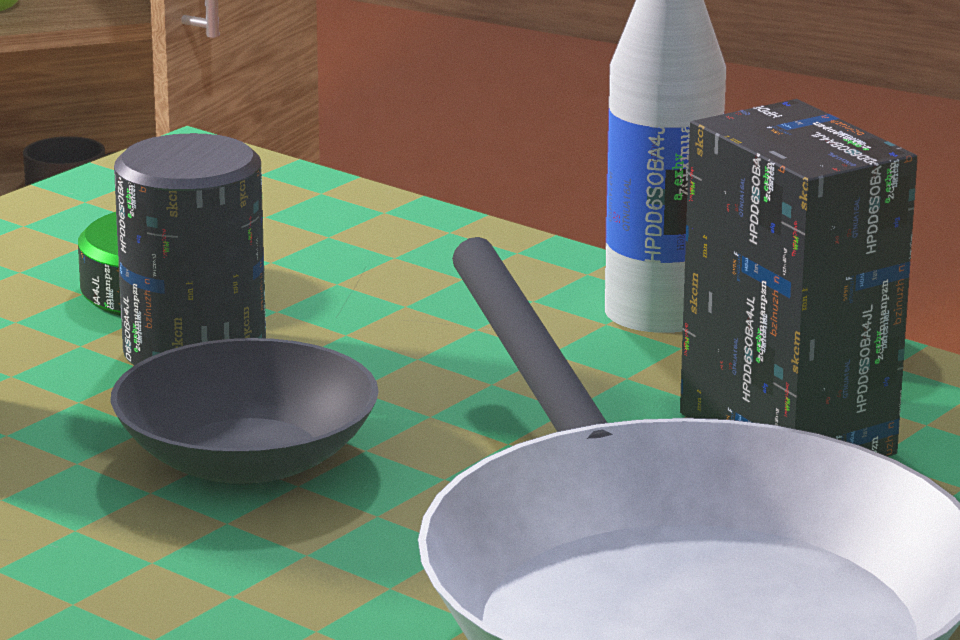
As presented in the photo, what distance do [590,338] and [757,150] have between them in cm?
21.6

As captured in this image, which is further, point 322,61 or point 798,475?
point 322,61

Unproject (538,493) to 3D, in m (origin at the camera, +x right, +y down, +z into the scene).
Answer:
(0.026, 0.078, 1.322)

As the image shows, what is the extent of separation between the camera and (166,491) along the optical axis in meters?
1.38

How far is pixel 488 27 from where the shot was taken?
14.143ft

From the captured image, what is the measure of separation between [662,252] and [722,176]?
0.15m

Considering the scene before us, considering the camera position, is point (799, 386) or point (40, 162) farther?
point (40, 162)

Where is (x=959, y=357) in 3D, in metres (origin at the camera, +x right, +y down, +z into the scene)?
(0.249, 0.019, 1.523)

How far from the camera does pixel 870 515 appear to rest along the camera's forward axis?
1309 millimetres

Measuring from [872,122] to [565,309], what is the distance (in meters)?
2.42

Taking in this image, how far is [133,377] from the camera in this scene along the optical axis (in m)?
1.42

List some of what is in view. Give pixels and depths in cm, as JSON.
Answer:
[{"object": "can", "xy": [189, 242], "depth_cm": 145.7}, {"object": "box", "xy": [797, 274], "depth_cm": 134.7}]

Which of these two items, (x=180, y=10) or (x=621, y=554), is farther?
(x=180, y=10)

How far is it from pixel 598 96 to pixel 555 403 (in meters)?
2.69

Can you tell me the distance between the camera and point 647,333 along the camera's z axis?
5.084 feet

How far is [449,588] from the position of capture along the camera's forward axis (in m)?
1.23

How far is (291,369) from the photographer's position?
4.761ft

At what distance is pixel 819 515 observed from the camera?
1325 millimetres
